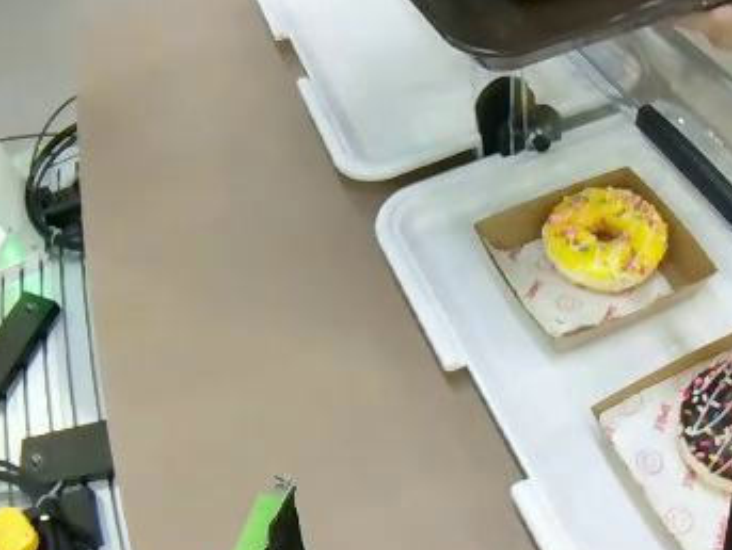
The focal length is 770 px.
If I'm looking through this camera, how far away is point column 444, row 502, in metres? 0.49 metres.
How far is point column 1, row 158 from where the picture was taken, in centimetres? 88 centimetres.
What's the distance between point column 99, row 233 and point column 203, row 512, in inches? 13 inches.
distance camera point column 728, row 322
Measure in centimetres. 51 centimetres.
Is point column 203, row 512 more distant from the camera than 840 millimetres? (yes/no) No.
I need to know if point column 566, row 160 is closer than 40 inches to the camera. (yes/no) Yes.
